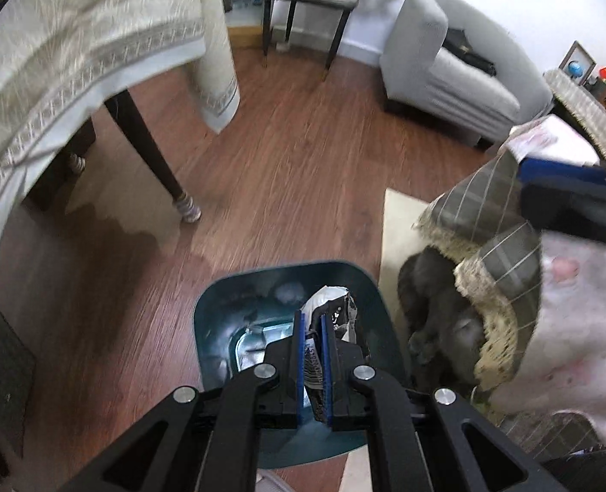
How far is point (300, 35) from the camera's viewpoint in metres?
1.239

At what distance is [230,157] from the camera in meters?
0.751

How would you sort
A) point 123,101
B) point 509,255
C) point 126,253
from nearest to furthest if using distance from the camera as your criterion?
point 509,255 < point 123,101 < point 126,253

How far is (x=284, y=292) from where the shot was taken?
0.388 m

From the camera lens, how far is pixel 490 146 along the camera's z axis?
1038mm

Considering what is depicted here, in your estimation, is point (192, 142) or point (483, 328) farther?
point (192, 142)

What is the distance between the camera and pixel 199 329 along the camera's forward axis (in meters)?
0.278

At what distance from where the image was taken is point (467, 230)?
31.8 centimetres

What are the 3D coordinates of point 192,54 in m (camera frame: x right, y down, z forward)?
(-0.131, -0.223, 0.228)

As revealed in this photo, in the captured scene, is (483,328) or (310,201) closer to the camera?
(483,328)

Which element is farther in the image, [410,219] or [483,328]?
[410,219]

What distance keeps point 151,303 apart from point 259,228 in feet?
1.056

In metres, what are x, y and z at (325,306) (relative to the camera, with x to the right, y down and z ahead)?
(0.012, 0.033, 0.140)

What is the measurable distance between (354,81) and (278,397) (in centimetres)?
140.0

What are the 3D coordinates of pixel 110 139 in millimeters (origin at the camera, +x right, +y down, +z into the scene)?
(-717, -401, 728)

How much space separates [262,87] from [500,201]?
103.6 centimetres

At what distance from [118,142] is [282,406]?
1.020 m

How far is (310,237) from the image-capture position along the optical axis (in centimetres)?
66.4

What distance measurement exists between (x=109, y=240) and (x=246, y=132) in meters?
0.545

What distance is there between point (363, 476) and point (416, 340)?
0.343 m

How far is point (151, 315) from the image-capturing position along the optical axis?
50.7 cm

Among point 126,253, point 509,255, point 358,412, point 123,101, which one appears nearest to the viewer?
point 358,412

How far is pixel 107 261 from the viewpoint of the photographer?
53.9cm
